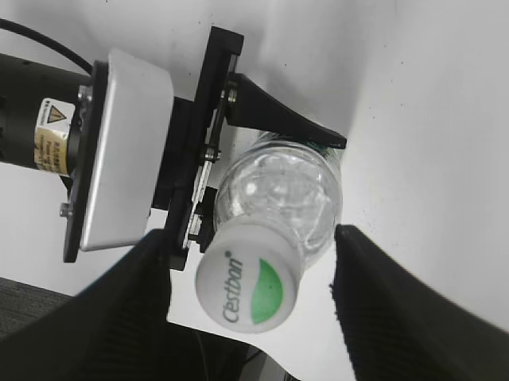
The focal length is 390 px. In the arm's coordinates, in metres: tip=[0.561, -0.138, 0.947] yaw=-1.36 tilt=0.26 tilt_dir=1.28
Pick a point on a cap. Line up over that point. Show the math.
Cap: pixel (247, 284)
Where the gripper would land: (252, 257)
Gap right in the image: about 0.000 m
Gap up in the image: about -0.003 m
Image right, in the arm's axes = (cos(yaw), sin(yaw)) = (cos(-1.36), sin(-1.36)) = (0.209, -0.978)
Image up, in the arm's axes = (-sin(yaw), cos(yaw)) = (0.978, 0.209)
Move = gap right * image right + gap up * image up = 0.000 * (0.209, -0.978) + (-0.003) * (0.978, 0.209) = (-0.003, -0.001) m
Goal = tip + move = (0.561, -0.138) + (-0.003, -0.001) = (0.558, -0.139) m
Length of the move = sqrt((-0.003)^2 + (-0.001)^2) = 0.003 m
Lined up before moving (within 0.02 m)? 0.003 < 0.02, so yes
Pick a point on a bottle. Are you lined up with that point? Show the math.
Bottle: pixel (282, 194)
Where the gripper would land: (252, 257)
Gap right in the image: about 0.003 m
Gap up in the image: about 0.006 m
Image right, in the arm's axes = (cos(yaw), sin(yaw)) = (cos(-1.36), sin(-1.36)) = (0.209, -0.978)
Image up, in the arm's axes = (-sin(yaw), cos(yaw)) = (0.978, 0.209)
Move = gap right * image right + gap up * image up = 0.003 * (0.209, -0.978) + 0.006 * (0.978, 0.209) = (0.006, -0.002) m
Goal = tip + move = (0.561, -0.138) + (0.006, -0.002) = (0.567, -0.140) m
Length of the move = sqrt(0.006^2 + (-0.002)^2) = 0.006 m
Lined up (within 0.02 m)? 0.006 < 0.02, so yes
